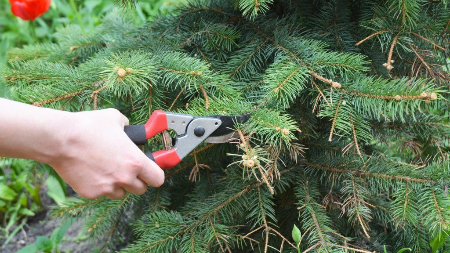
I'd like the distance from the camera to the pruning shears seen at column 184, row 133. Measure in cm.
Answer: 51.7
